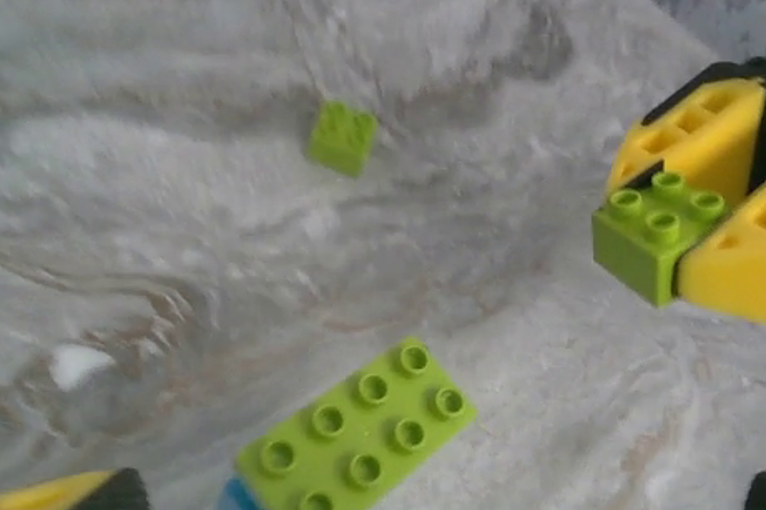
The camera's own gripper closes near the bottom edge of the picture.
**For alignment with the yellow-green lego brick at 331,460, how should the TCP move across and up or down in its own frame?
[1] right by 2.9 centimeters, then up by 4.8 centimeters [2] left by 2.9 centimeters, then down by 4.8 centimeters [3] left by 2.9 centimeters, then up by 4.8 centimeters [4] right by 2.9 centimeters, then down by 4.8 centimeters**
[2]

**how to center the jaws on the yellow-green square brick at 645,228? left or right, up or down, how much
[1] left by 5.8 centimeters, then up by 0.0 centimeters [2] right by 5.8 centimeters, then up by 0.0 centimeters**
[2]

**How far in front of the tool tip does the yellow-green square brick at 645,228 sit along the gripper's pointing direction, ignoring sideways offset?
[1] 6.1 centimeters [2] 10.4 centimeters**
[2]

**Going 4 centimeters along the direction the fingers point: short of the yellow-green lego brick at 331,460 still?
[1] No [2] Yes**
[2]

